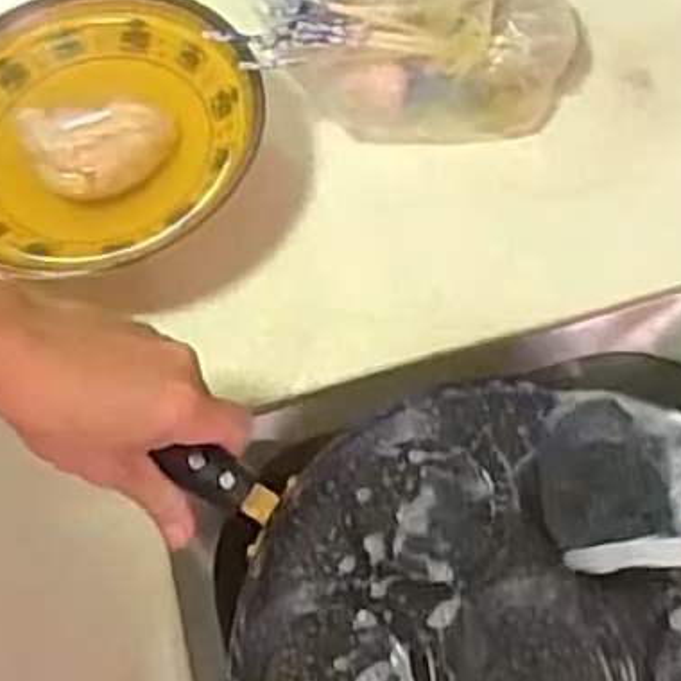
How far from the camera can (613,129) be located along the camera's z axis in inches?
29.08

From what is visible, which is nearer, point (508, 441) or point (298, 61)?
point (508, 441)

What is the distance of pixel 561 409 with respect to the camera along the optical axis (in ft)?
1.919

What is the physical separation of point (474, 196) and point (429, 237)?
0.046 meters

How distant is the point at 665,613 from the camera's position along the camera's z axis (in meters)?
0.552

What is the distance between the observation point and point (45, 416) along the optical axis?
0.464 metres

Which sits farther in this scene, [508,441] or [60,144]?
[60,144]

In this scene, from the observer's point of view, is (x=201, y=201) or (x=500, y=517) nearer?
(x=500, y=517)

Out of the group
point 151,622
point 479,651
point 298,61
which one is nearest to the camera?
point 479,651

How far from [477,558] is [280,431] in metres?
0.181

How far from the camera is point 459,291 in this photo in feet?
2.244

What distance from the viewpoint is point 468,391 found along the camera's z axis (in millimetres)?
584

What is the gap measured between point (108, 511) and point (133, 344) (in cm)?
17.9

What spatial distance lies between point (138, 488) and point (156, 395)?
59 millimetres

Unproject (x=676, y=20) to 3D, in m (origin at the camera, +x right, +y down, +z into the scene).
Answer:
(0.260, -0.247, 0.766)

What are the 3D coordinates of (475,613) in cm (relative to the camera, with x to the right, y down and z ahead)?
(7.0, 14.0, 54.9)

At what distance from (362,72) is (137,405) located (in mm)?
322

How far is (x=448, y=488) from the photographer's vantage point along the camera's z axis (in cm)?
57.4

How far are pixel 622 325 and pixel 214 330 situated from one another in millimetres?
274

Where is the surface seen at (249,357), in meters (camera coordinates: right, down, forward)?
(-0.058, 0.010, 0.667)

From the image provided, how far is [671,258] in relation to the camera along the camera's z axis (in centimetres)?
68.7

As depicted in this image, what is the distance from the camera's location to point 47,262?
25.06 inches

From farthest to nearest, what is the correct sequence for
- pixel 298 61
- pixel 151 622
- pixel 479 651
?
1. pixel 298 61
2. pixel 151 622
3. pixel 479 651
